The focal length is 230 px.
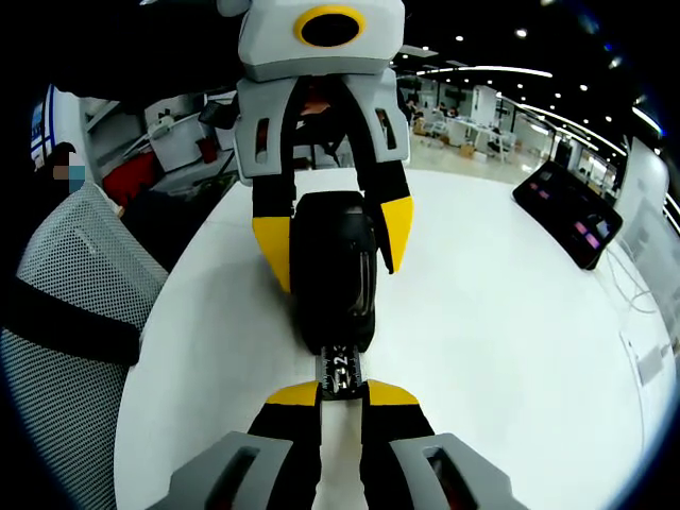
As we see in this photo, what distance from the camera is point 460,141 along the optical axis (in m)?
3.12

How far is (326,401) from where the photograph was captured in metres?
0.12

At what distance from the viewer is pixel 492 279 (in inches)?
7.46

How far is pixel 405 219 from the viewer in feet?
0.42

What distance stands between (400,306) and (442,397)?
0.258ft

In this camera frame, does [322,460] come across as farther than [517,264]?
No

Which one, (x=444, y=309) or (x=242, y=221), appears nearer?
(x=444, y=309)

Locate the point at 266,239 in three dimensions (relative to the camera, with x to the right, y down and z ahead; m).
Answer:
(-0.041, -0.018, 0.118)

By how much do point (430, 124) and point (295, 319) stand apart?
4689mm

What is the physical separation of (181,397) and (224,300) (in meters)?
0.10

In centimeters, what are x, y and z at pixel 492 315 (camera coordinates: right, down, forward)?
(13.0, 3.7, 16.1)

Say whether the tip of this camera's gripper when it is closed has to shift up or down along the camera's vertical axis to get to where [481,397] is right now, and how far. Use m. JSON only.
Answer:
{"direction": "down", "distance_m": 0.023}

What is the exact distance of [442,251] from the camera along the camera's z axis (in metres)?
0.22

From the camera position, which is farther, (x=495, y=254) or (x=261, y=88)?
(x=495, y=254)

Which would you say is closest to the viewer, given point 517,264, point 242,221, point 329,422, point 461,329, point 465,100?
point 329,422

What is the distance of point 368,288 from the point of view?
4.57 inches

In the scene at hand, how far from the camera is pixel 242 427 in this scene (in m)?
0.10

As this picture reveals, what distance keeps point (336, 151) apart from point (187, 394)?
94.6 cm

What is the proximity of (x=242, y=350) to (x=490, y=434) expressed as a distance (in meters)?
0.18

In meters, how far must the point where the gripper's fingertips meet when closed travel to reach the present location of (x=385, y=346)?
0.04

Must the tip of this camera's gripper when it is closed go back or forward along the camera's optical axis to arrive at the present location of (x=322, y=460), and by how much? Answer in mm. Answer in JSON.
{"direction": "back", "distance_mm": 32}

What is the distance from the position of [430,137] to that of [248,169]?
4613 millimetres

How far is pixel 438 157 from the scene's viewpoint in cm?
264.3

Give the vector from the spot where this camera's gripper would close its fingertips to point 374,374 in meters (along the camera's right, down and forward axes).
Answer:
(0.017, 0.004, 0.008)

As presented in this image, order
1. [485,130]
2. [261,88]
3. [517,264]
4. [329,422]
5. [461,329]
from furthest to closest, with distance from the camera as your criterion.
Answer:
[485,130]
[517,264]
[461,329]
[329,422]
[261,88]

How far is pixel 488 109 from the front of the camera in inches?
124.08

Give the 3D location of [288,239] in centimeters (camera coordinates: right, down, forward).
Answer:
(-2.9, -1.7, 11.9)
